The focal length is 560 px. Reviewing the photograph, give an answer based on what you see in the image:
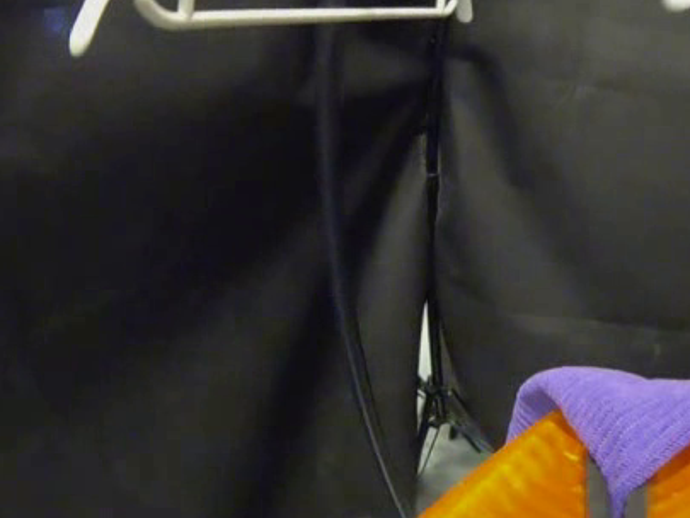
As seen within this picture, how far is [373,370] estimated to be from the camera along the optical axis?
755mm

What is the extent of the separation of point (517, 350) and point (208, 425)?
0.451 metres

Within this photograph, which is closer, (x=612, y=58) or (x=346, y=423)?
(x=612, y=58)

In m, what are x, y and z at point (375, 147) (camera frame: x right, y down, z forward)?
(0.033, -0.141, 0.611)

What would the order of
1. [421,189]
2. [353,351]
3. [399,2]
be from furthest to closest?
[421,189] → [399,2] → [353,351]

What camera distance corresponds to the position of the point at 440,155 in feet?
2.220

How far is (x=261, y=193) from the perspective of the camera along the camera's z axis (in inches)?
20.70

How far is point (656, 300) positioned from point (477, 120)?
35.5 centimetres

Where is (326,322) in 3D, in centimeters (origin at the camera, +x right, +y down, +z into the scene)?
(-2.7, 8.6, 66.1)

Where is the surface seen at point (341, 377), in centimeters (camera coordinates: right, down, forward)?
(-1.6, 17.4, 71.6)

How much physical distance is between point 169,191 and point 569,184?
1.509ft

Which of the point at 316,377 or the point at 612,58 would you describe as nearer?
the point at 612,58

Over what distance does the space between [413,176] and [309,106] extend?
0.213 metres

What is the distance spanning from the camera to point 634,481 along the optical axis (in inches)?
3.64

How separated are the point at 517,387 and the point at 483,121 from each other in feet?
1.480

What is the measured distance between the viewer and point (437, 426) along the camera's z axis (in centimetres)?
98.0

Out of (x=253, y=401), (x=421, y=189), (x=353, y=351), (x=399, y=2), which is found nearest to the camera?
(x=353, y=351)

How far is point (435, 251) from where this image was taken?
753mm

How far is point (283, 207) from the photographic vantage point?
552mm

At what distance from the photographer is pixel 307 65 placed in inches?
19.04

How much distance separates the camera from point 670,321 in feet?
2.050

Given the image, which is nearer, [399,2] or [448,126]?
[399,2]

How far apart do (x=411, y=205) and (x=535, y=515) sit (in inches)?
24.36
